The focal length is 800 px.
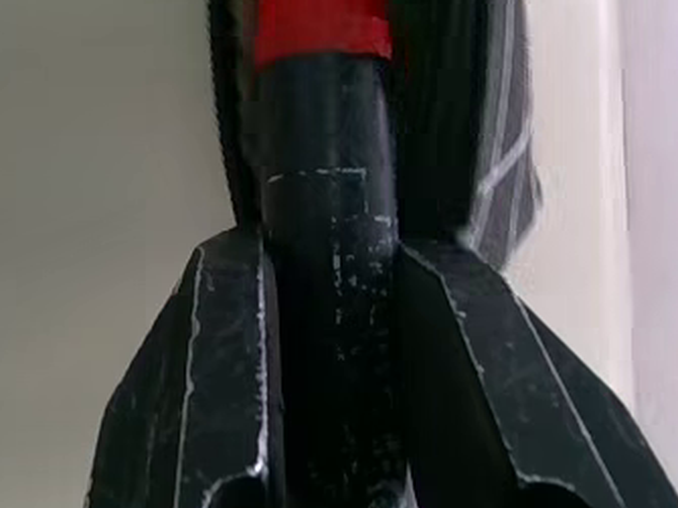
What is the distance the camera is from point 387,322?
0.09 meters

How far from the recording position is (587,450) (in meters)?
0.06

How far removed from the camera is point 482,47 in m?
0.10

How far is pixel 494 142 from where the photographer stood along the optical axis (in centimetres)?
10.1

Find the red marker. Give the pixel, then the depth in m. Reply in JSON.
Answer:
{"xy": [320, 67], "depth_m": 0.091}

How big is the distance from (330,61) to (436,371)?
0.122 ft

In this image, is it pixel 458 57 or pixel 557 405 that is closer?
pixel 557 405

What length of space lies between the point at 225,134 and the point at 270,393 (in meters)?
0.05

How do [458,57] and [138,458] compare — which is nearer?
[138,458]

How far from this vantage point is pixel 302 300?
0.286 ft

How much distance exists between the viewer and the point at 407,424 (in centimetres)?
8.7

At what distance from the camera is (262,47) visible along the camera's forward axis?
9.6 cm

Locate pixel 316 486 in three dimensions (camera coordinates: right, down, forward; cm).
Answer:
(-0.2, 2.4, 8.6)

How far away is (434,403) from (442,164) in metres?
0.03

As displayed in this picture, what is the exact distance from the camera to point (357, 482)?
0.283ft

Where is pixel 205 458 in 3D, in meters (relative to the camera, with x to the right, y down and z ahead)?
(-0.010, 0.015, 0.059)
